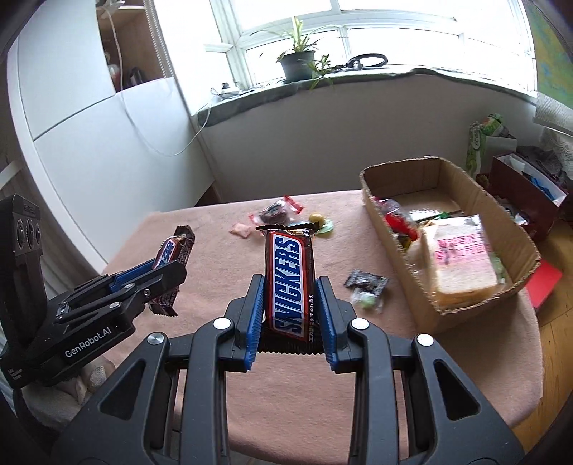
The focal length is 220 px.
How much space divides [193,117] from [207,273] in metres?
0.739

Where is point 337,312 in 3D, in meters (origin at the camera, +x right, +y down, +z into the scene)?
(0.021, 0.036, 0.085)

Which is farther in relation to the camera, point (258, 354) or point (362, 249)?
point (362, 249)

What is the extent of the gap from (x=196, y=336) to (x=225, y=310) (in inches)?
8.53

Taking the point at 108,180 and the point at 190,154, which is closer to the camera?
the point at 108,180

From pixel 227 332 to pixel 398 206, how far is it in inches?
10.18

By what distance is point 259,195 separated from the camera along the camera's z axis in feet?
3.215

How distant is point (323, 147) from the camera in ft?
2.560

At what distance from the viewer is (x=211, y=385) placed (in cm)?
4.8

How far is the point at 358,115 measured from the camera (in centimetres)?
67.5

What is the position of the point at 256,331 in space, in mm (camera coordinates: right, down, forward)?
(-13, 43, 83)

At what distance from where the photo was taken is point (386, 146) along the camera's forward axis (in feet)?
2.381

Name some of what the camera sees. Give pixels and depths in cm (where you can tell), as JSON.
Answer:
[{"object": "cardboard box", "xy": [394, 233]}, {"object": "dark candy wrapper", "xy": [365, 281], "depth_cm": 24.2}, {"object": "bread pack", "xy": [462, 258], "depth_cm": 18.1}, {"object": "pink sachet", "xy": [241, 230], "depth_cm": 38.9}, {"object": "green sweet", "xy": [367, 299], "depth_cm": 22.3}, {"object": "yellow-green sweet", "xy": [317, 218]}]

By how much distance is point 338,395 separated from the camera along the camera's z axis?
15.7 centimetres

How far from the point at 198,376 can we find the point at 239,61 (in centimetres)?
165.9

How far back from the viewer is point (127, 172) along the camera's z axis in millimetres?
515

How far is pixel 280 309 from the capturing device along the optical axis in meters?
0.102

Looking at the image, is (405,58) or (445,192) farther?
(405,58)
